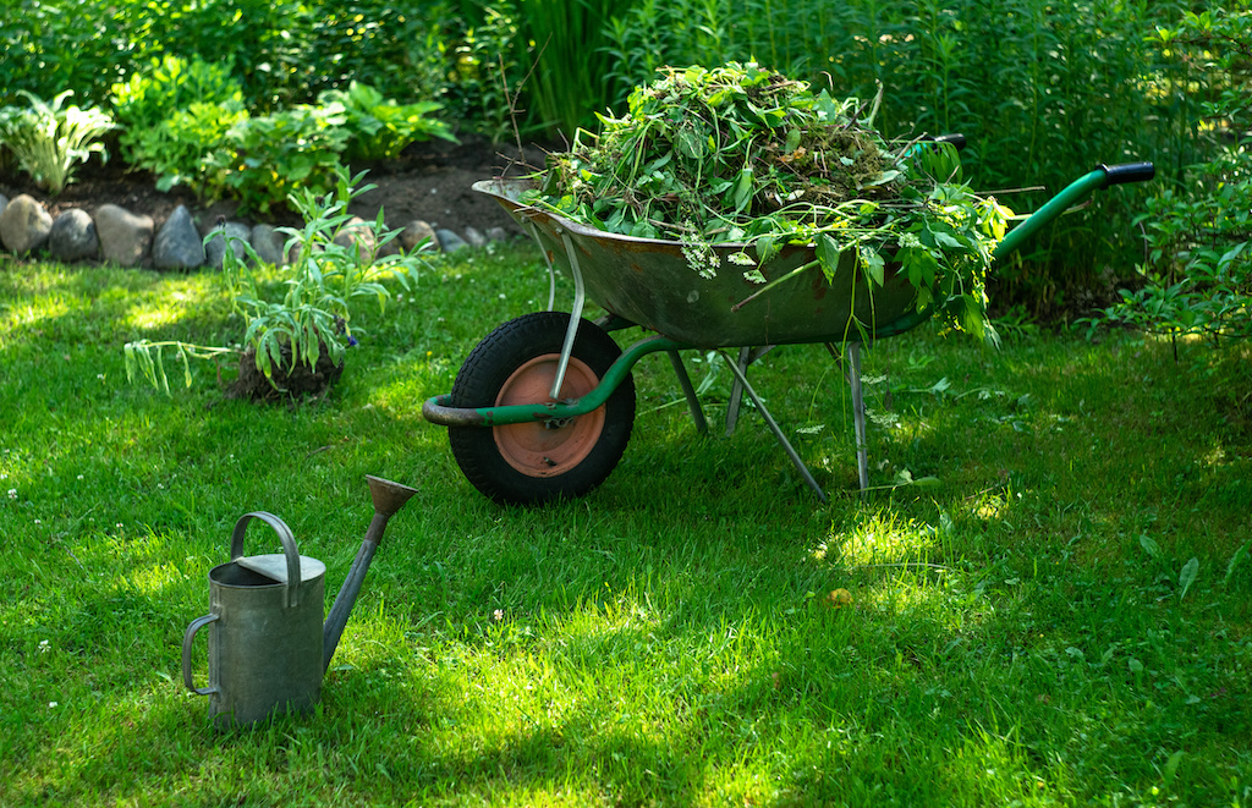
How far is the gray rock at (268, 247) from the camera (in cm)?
578.9
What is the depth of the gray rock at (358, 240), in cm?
530.1
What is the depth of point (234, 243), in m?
5.79
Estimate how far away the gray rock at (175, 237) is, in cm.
568.8
